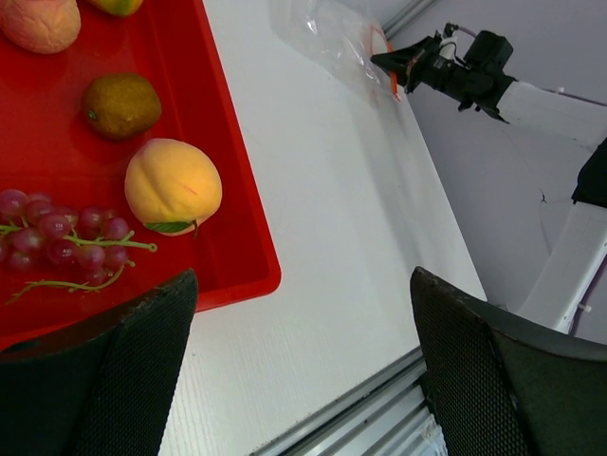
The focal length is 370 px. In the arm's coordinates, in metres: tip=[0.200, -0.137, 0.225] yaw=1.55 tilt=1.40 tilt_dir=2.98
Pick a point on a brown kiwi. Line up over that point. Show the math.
Brown kiwi: at (120, 106)
Going straight down, the gripper lands at: (130, 339)
Error right in the picture ≈ -0.058 m
Error up in the picture ≈ 0.183 m
Picture right, in the arm's axes = (cos(yaw), sin(yaw)) = (cos(1.55), sin(1.55)) = (0.021, 1.000)
Picture up, in the arm's axes = (-sin(yaw), cos(yaw)) = (-1.000, 0.021)
Move = error right × picture right + error up × picture up = -0.058 × (0.021, 1.000) + 0.183 × (-1.000, 0.021) = (-0.184, -0.054) m
Target = tip + move = (0.200, -0.137) + (-0.184, -0.054) = (0.016, -0.191) m
Distance to move = √((-0.184)² + (-0.054)²) = 0.192 m
Lined up before the move (within 0.02 m)? 0.192 ≥ 0.02, so no
